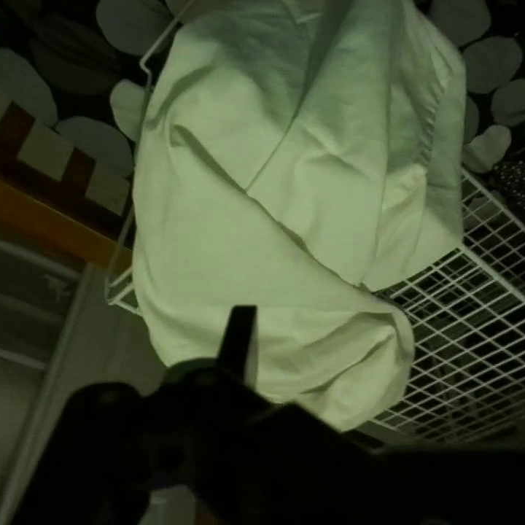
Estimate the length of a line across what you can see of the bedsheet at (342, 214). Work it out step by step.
Real size ~ 25.3 cm
Opposite edges: (134, 209), (462, 217)
Size in the image = sqrt((462 - 134)**2 + (217 - 209)**2) = 328 px
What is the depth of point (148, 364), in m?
1.689
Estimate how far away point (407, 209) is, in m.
0.392
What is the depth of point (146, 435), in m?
0.109
